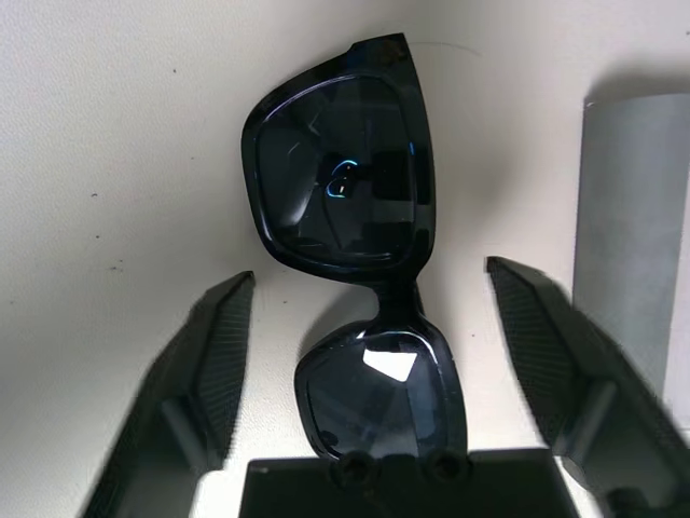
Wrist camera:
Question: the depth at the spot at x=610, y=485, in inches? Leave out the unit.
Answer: 3.0

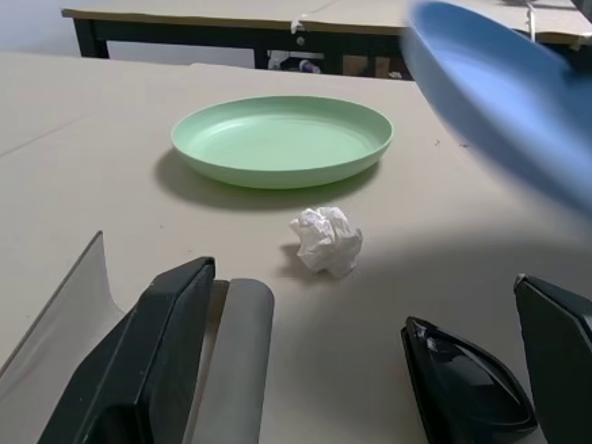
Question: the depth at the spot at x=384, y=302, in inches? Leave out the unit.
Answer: 11.9

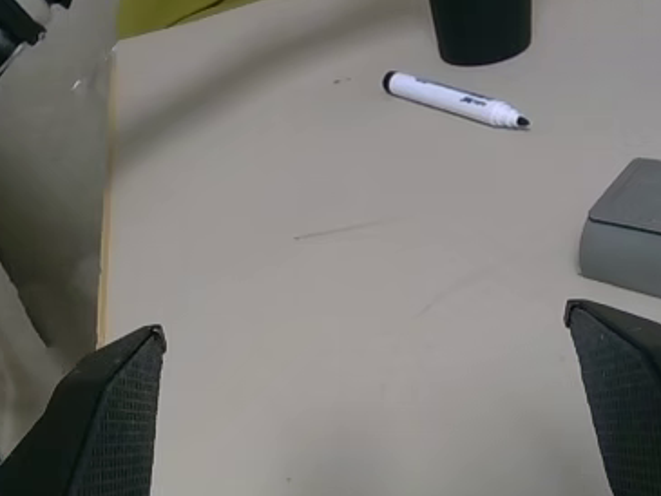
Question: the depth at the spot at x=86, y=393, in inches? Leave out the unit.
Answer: 3.9

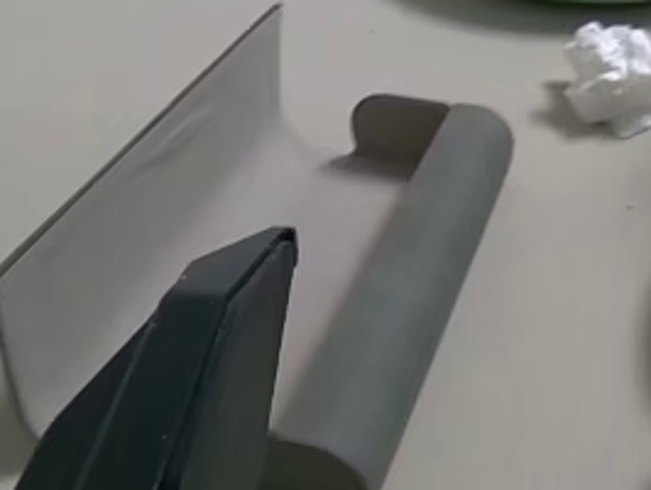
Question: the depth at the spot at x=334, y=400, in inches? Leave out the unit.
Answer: 8.8

